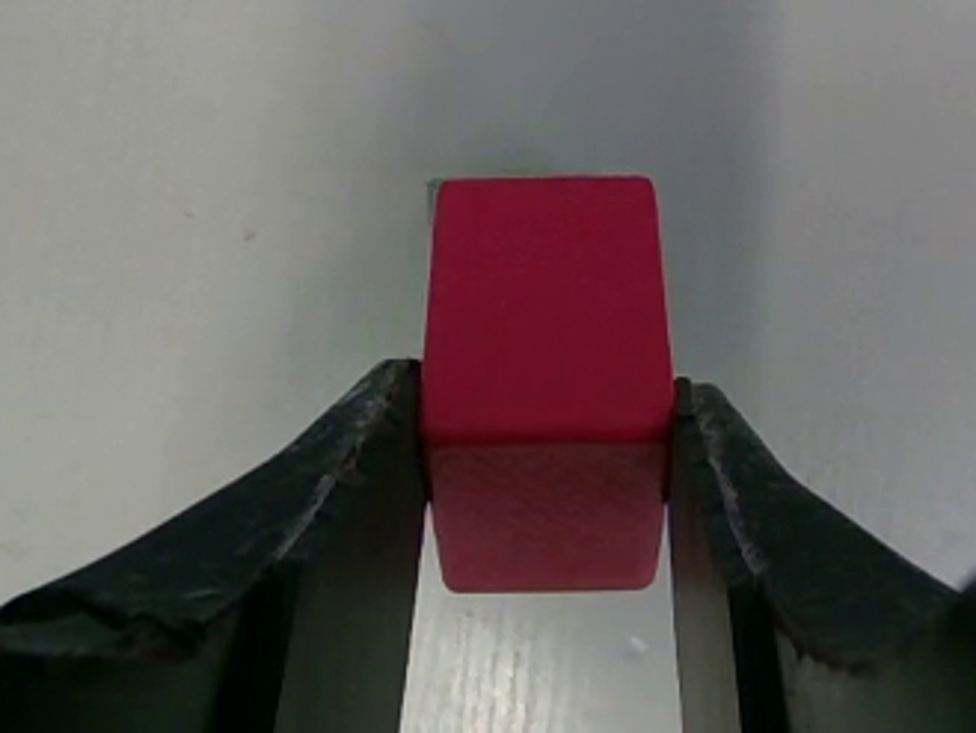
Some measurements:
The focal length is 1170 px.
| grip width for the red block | 3 centimetres. |
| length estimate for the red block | 6 centimetres. |
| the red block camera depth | 14 centimetres. |
